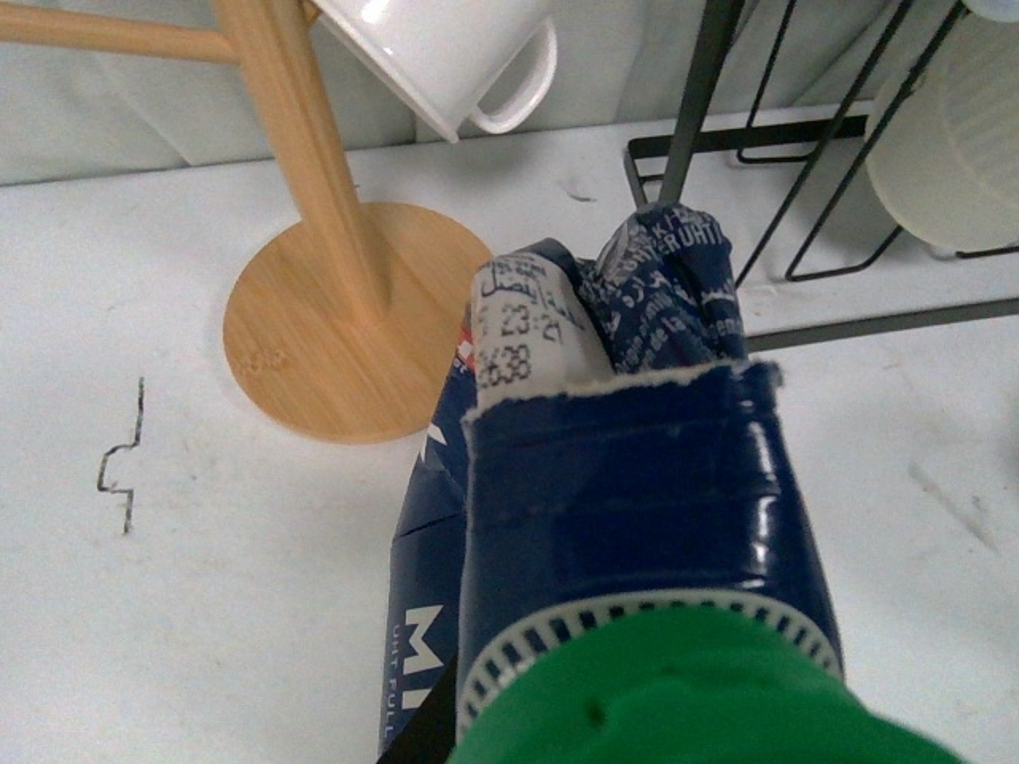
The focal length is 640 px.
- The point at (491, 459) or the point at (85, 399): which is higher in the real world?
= point at (491, 459)
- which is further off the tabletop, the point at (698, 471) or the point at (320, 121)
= point at (698, 471)
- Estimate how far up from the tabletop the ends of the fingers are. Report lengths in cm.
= 14.7
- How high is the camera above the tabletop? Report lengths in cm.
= 24.7
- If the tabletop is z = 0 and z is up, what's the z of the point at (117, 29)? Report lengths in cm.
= 15.5
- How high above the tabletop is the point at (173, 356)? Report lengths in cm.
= 0.0
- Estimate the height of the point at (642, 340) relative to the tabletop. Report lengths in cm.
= 19.5
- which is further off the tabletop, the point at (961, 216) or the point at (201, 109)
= point at (961, 216)
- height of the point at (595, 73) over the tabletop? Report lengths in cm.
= 4.2
